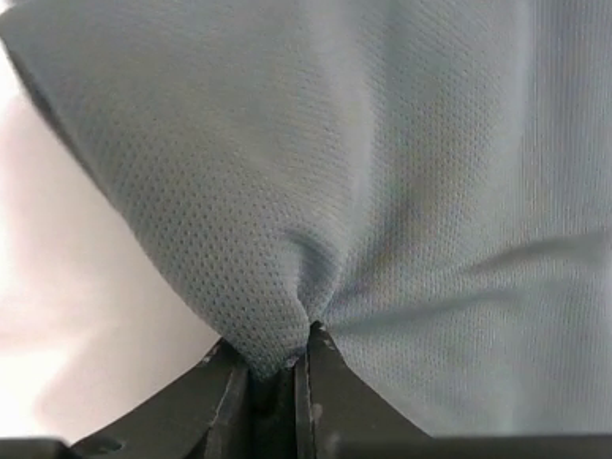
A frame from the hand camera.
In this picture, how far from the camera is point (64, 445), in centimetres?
3.4
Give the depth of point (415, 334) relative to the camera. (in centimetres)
16.6
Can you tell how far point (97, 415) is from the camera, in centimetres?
18.3
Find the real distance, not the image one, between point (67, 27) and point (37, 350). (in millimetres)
95
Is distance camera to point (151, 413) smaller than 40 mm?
nope
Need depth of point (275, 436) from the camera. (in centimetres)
7.5
